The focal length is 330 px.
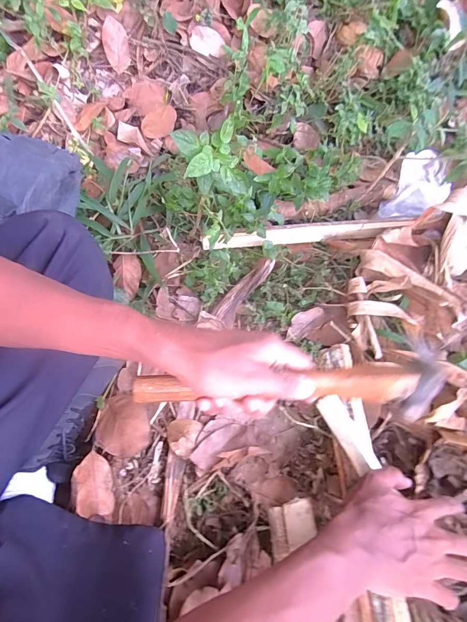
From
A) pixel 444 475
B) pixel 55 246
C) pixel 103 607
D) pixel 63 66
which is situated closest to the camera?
pixel 103 607

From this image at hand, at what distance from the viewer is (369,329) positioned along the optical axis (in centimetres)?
47.6

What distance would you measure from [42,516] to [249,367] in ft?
0.94

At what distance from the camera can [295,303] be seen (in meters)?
0.55

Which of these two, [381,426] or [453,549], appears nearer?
[453,549]

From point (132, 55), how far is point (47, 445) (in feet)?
2.73

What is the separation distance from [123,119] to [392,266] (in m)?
0.62

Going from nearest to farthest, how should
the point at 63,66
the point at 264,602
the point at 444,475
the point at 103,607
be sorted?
the point at 264,602, the point at 103,607, the point at 444,475, the point at 63,66

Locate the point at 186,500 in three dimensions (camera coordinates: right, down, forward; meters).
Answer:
(-0.059, 0.237, 0.416)

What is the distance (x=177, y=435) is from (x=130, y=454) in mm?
62

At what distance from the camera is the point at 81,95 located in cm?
72.8

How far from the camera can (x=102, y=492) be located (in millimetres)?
393

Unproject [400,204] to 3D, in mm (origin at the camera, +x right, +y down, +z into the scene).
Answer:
(305, -194, 606)

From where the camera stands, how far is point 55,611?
0.29 m

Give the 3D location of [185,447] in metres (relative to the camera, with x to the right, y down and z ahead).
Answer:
(-0.062, 0.179, 0.433)

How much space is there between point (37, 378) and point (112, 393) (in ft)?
0.49

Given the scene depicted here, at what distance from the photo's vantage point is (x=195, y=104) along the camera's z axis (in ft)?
2.36

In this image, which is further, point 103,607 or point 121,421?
point 121,421

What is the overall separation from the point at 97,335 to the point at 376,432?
367mm

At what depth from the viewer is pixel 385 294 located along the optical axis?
1.659 feet

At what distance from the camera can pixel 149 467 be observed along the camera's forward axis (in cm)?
42.5

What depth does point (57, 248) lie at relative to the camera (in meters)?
0.37

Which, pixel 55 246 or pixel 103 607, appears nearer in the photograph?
pixel 103 607
